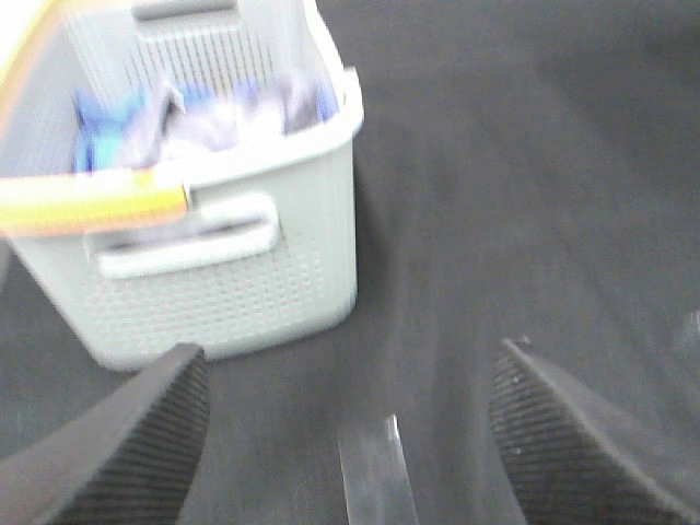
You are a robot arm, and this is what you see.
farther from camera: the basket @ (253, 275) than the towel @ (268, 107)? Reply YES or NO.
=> NO
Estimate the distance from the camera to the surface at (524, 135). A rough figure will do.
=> It's 65 cm away.
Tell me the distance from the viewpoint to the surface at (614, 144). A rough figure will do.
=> Its depth is about 62 cm.
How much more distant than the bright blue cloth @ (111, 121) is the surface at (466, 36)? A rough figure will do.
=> Looks like 29 cm.
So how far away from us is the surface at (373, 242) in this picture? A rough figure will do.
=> Approximately 54 cm.
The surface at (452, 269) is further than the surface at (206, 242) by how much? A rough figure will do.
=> That's about 15 cm.
